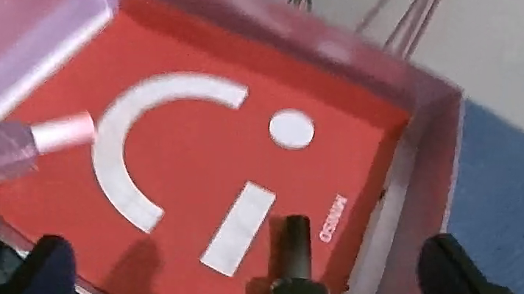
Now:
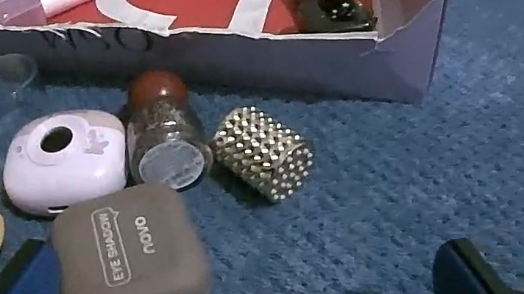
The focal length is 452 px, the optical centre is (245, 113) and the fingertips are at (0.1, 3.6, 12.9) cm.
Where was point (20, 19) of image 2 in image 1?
[8, 175]
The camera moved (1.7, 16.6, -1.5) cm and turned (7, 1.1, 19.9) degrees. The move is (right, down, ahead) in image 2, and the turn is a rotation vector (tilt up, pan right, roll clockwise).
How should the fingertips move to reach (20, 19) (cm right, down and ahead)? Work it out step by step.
Same point in image 1: (8, 175)
Lens distortion: too large to triangulate
Depth by eye ≈ 25.2 cm
Right of the camera ≈ -14.0 cm
Down from the camera ≈ -5.9 cm
From the fingertips = (right, down, depth) - fingertips = (-14.0, -5.9, 25.2) - (0.1, 3.6, 12.9) = (-14.1, -9.5, 12.3) cm
Would closing now pinch that exact spot? no
